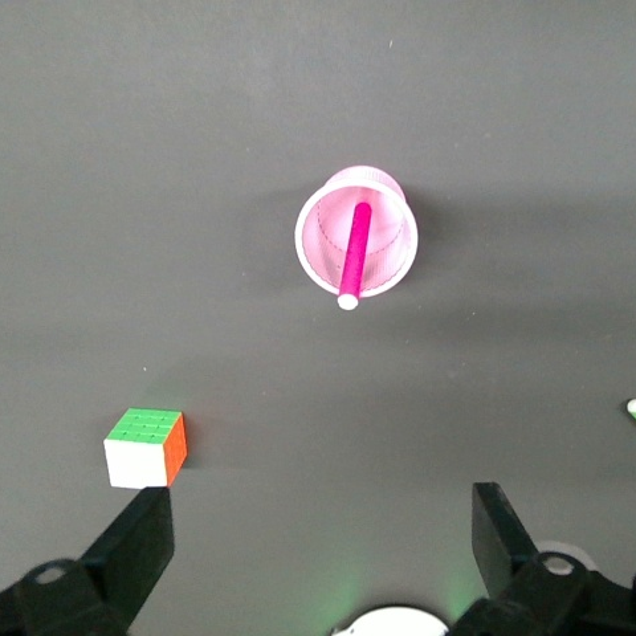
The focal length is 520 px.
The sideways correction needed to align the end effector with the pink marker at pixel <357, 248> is 0.01 m right.
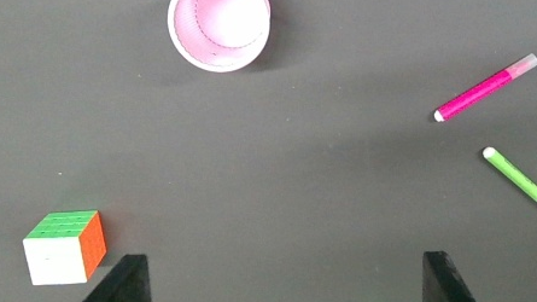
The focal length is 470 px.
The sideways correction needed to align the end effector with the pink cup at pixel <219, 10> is 0.10 m left.
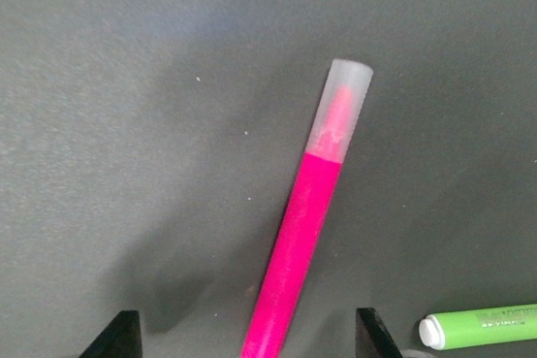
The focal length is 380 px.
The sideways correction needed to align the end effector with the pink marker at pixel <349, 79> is 0.04 m right.
